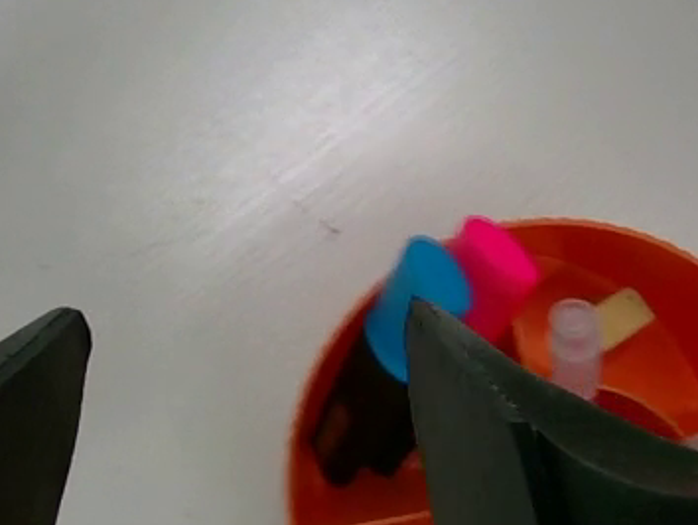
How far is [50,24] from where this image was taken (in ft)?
1.078

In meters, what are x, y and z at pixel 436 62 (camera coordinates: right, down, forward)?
(0.036, -0.084, 0.326)

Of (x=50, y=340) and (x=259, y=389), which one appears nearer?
(x=50, y=340)

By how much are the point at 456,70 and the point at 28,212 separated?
19.1 cm

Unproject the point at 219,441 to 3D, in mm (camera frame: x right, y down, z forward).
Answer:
(-52, 72, 314)

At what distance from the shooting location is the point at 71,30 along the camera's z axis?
0.328 metres

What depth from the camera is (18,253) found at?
321mm

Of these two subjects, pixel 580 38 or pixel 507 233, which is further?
pixel 580 38

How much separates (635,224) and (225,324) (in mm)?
169

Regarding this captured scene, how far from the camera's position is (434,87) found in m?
0.325

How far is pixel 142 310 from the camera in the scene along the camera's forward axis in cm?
31.9

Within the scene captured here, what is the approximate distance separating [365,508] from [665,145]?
194 mm

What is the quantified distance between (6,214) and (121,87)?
0.073 metres

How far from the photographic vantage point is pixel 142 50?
0.327 m

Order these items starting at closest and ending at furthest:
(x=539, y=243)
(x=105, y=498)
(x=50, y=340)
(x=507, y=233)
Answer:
(x=50, y=340) < (x=507, y=233) < (x=539, y=243) < (x=105, y=498)

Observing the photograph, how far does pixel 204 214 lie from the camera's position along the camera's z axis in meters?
0.322

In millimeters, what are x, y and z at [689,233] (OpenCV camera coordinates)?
(133, -12, 320)

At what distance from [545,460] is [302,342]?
241 millimetres

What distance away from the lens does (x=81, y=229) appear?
32.1cm

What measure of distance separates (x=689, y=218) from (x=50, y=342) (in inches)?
10.66

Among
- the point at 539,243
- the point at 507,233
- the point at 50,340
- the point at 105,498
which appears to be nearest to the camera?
the point at 50,340

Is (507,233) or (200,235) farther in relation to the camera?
(200,235)

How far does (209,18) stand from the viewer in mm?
328
